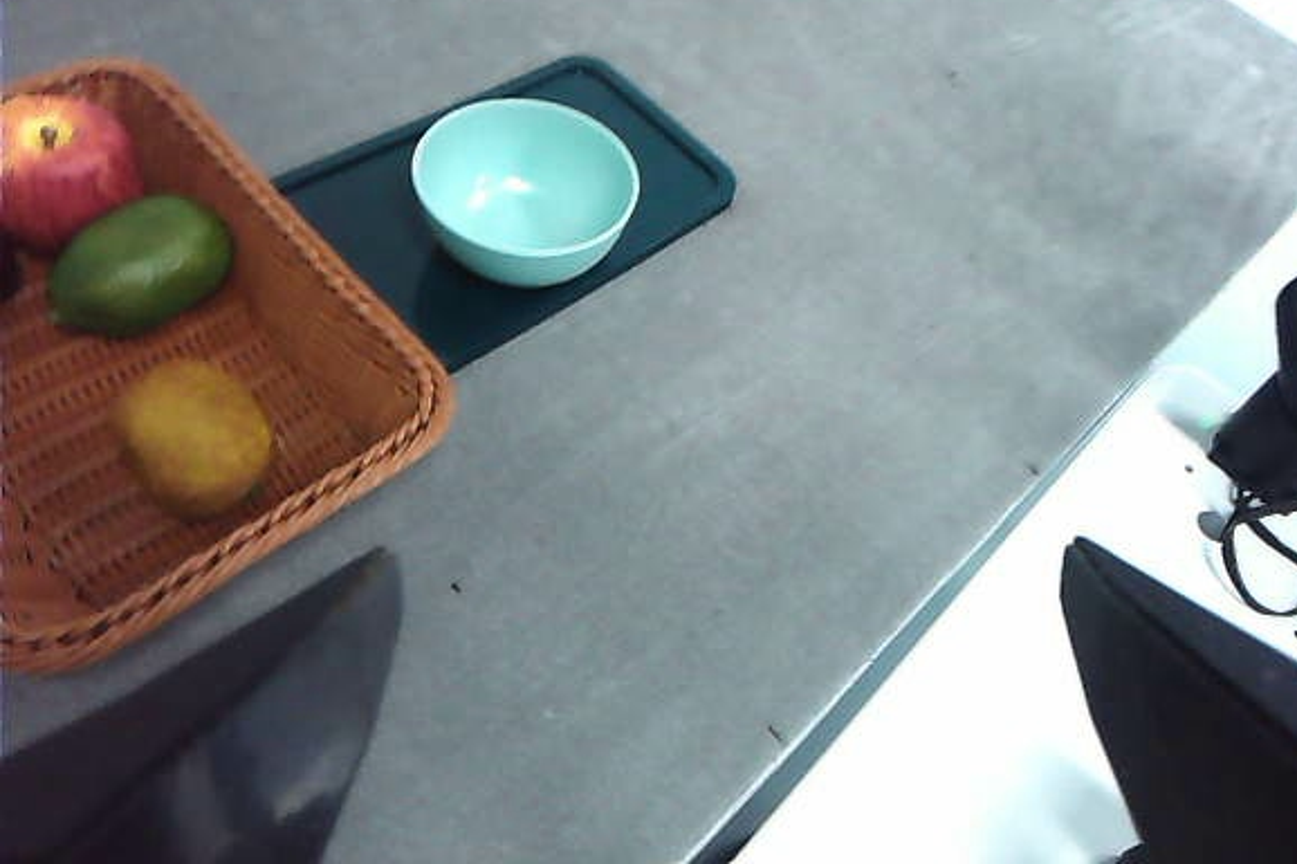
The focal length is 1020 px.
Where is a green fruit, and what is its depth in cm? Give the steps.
Position in the image: (142, 263)
Edge pixels: (105, 214), (166, 319)
Size in pixels = sqrt((166 - 105)^2 + (319 - 214)^2) = 121 px
Physical size: about 5.5 cm
Distance = focal length * physical size / size in pixels = 1020 * 5.5 / 121 = 46.4 cm
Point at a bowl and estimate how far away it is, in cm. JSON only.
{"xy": [526, 185], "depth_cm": 61.9}
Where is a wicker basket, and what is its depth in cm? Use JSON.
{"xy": [97, 566], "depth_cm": 43.1}
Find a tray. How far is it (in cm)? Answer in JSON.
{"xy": [355, 196], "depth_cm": 59.9}
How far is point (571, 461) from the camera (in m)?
0.521
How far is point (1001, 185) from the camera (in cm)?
74.3
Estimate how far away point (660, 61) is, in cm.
74.5
